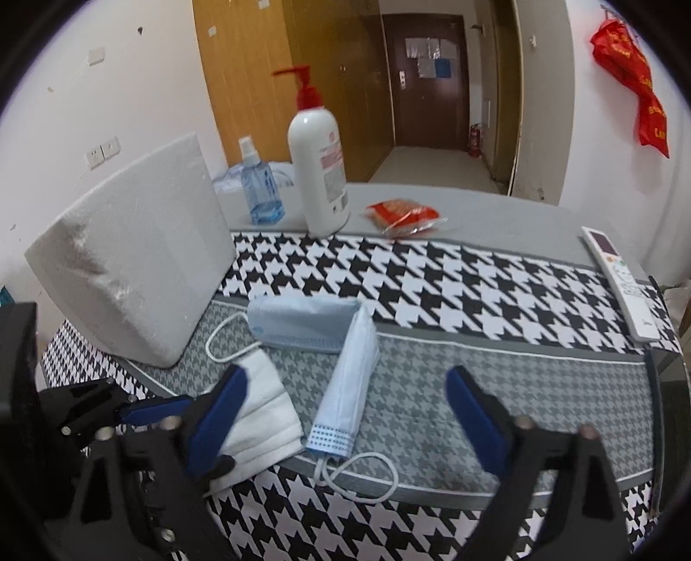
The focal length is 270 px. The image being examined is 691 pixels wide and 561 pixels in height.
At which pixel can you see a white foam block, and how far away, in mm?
(130,268), 145 mm

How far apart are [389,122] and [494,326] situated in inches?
140.00

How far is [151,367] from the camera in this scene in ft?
0.641

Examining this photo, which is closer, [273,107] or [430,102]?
[273,107]

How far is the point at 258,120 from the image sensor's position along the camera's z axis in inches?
45.96

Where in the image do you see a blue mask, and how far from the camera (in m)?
(328,341), 0.182 m

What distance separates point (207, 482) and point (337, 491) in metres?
0.079

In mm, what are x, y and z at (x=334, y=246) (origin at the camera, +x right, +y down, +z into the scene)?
(-13, -52, 290)

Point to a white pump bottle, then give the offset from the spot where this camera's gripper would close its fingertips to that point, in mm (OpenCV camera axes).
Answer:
[318, 173], offset (-30, -160, 121)

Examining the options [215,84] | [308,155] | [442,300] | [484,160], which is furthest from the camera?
[484,160]

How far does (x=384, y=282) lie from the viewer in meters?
0.238

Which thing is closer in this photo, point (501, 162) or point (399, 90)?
point (501, 162)

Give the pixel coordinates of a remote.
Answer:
(618, 281)

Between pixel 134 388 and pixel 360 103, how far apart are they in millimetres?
2383

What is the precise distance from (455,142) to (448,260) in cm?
364.2

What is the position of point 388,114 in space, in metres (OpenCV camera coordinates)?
(0.535, -2.276, 2.774)

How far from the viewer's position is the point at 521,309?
192mm

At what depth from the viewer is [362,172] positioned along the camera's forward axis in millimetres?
2122

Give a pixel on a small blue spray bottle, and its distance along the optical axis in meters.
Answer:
[259,190], 0.324 meters

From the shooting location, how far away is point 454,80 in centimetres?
231.9

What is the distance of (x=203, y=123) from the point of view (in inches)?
44.45

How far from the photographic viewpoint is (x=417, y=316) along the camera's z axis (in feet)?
0.669

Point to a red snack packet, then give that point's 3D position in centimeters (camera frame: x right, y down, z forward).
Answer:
[404,216], at (6.3, -8.3, 27.1)
